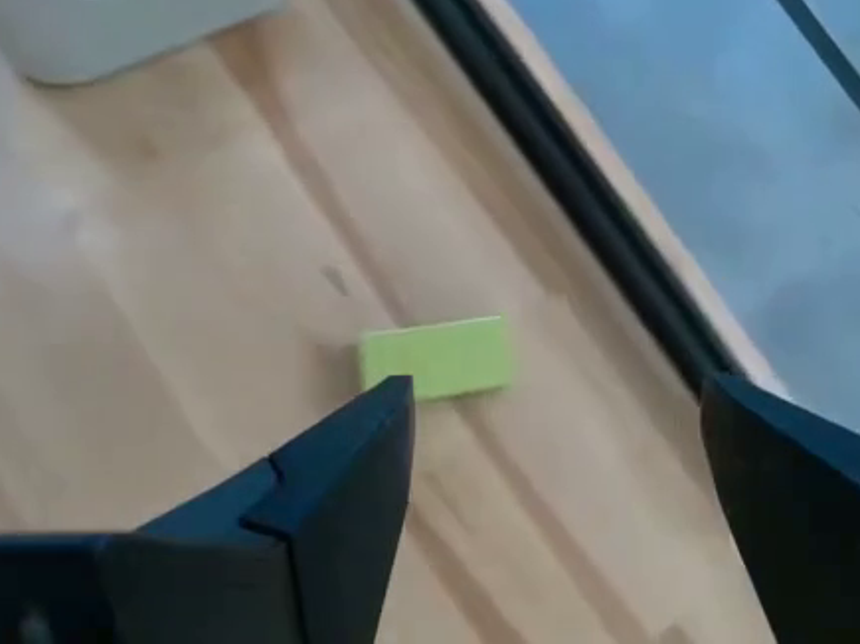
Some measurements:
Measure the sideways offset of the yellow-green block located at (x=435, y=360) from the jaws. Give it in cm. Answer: left: 3.9 cm
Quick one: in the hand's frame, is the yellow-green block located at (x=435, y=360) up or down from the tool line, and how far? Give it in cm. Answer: down: 6.3 cm
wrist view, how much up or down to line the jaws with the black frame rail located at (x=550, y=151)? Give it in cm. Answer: up: 1.0 cm
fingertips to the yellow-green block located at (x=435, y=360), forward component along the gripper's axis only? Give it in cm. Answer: 13.9 cm
